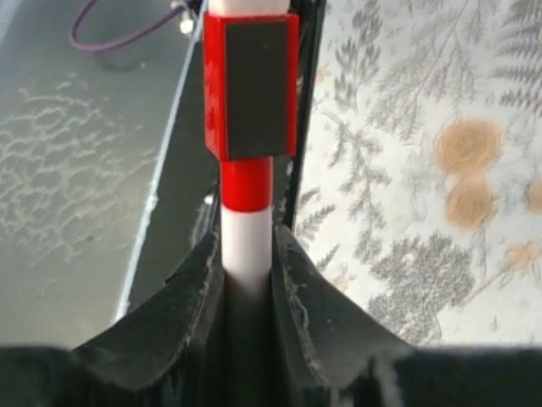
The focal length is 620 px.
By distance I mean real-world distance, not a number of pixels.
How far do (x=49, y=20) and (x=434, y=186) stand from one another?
56.2 centimetres

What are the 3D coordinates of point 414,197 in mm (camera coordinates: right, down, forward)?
(89, -4, 388)

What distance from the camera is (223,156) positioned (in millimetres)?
102

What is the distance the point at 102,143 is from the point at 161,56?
10.2 cm

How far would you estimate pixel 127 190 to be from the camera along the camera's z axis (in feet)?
1.698

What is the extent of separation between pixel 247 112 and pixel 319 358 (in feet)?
0.136

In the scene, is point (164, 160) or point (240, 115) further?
point (164, 160)

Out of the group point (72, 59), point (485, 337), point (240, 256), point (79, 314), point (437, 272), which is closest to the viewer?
point (240, 256)

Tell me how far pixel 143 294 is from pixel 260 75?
378 mm

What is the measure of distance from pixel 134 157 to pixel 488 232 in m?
0.306

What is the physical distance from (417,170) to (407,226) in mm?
39

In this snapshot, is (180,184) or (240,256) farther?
(180,184)

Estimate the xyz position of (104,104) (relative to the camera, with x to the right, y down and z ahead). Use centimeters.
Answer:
(-16.4, -9.7, 59.9)

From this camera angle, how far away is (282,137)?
102mm

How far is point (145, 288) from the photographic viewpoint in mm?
455

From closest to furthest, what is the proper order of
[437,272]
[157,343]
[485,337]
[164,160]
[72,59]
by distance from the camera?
[157,343] → [485,337] → [437,272] → [164,160] → [72,59]

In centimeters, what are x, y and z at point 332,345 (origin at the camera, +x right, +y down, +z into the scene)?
(0.8, 1.8, 8.1)

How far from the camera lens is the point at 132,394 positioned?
4.3 centimetres

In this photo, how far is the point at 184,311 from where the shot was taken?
0.094 metres

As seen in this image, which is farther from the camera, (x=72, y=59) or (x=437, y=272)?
(x=72, y=59)

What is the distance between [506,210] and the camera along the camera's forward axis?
35.6 cm

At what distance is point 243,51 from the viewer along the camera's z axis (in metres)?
0.094

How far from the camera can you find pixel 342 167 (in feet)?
1.394
